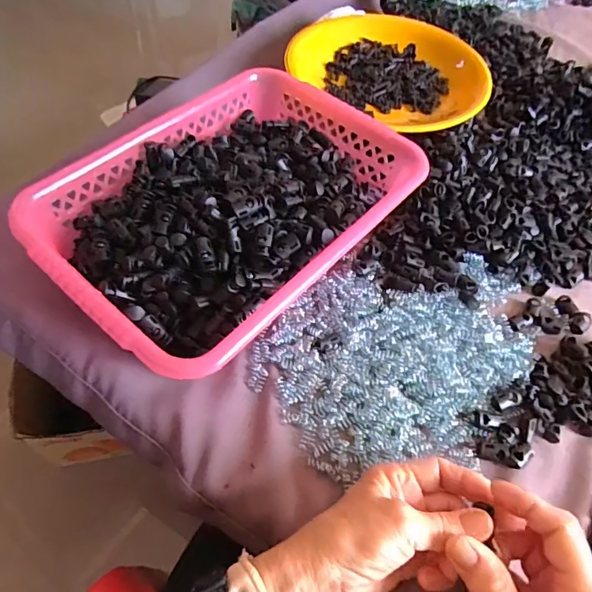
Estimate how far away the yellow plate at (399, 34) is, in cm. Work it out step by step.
Endpoints: (312, 23), (480, 111)
Actual span ≈ 24.0 cm
Span in the image = √((480 - 312)² + (111 - 23)²) = 190 px
Focal length ≈ 470 px
Distance from the camera = focal length · actual span / span in the image = 470 · 24.0 / 190 = 59.4 cm
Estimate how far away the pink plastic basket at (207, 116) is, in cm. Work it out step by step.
Endpoints: (87, 314), (329, 94)
Actual span ≈ 28.3 cm
Span in the image = √((329 - 87)² + (314 - 94)²) = 327 px
Distance from the camera = focal length · actual span / span in the image = 470 · 28.3 / 327 = 40.7 cm
